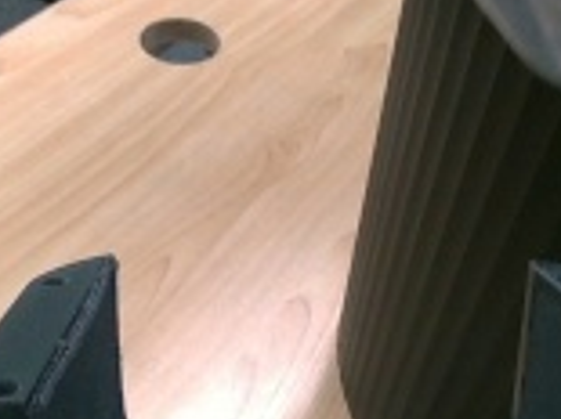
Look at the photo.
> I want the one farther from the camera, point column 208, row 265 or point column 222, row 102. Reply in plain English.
Between point column 208, row 265 and point column 222, row 102, the one lying at greater depth is point column 222, row 102.
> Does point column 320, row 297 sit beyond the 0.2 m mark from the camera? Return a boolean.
True
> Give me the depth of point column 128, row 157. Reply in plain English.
The z-distance from the camera to point column 128, row 157 is 0.412 m.
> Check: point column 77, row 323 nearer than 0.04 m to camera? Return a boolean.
False
